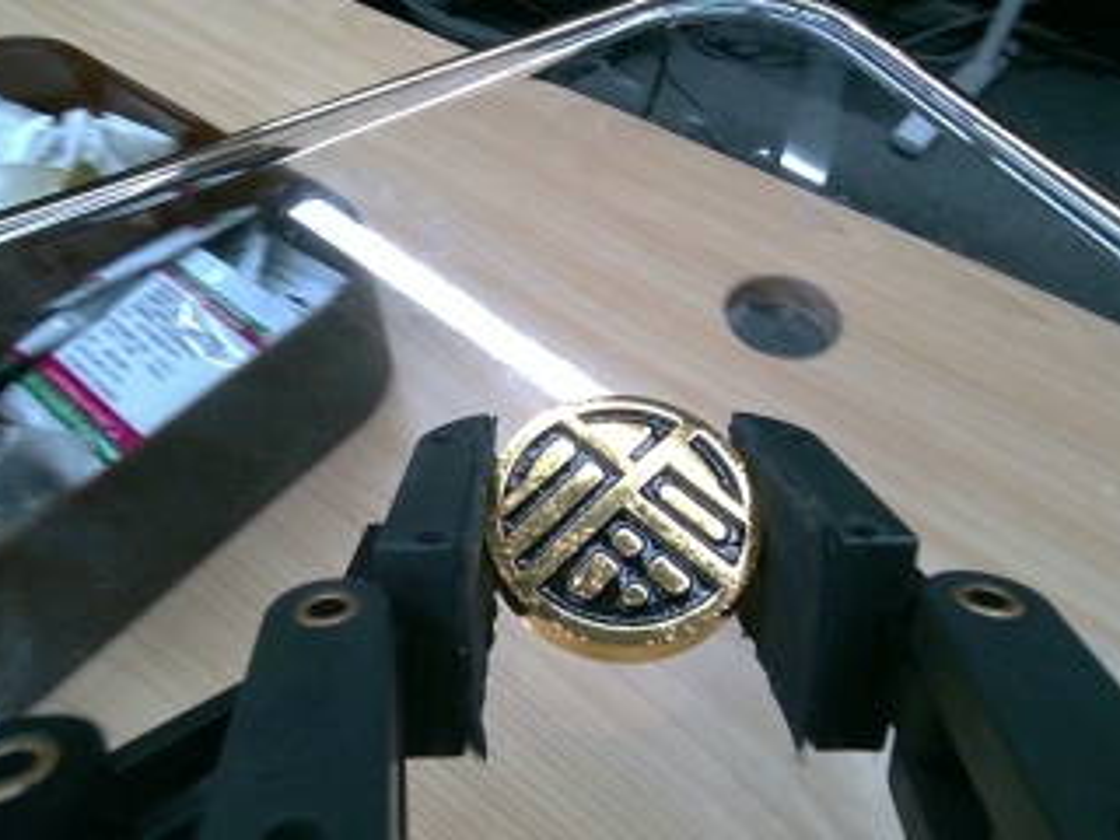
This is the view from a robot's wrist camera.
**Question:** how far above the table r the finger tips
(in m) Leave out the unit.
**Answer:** 0.141

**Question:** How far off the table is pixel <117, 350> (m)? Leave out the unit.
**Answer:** 0.051

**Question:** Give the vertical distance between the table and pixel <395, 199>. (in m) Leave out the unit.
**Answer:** 0.000

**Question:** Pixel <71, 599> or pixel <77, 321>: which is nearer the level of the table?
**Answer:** pixel <71, 599>

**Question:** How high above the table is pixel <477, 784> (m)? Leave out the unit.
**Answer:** 0.000

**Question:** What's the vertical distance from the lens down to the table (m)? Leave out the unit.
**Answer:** 0.235

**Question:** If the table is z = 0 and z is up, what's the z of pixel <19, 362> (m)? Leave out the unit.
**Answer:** 0.050

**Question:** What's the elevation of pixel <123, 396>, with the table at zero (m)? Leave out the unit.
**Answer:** 0.050

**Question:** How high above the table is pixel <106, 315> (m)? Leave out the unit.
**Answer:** 0.053

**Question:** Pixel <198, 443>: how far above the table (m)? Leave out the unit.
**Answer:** 0.050

